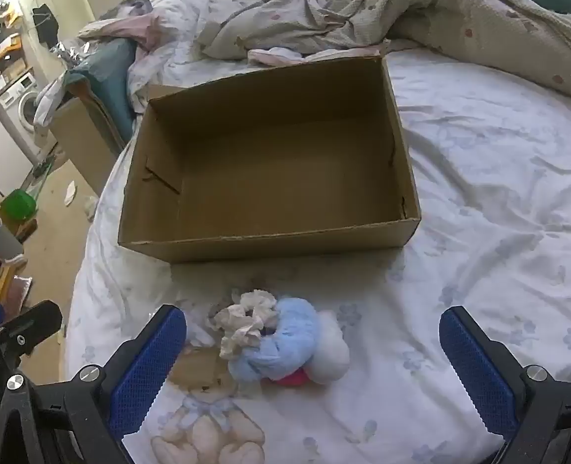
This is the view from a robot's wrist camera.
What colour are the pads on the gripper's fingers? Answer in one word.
Blue
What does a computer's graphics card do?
It processes and produces the images that are shown on the screen.
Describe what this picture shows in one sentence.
A gripper with two padded fingers reaches over a bed with a pale patterned cover, where a small cluster of soft, fluffy items lies in front of an open brown box.
Can you measure the white bedsheet near column 516, row 225 to the point near column 332, row 347 in metres? A rough figure will do.
0.24
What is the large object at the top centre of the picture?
It is an empty, open cardboard box.
Does the camera see the point near column 332, row 347 at a greater distance than the point near column 416, row 7? (Y/N)
N
What's the distance to the white bedsheet near column 516, row 225 from the camera position in metres? A rough figure will do.
0.26
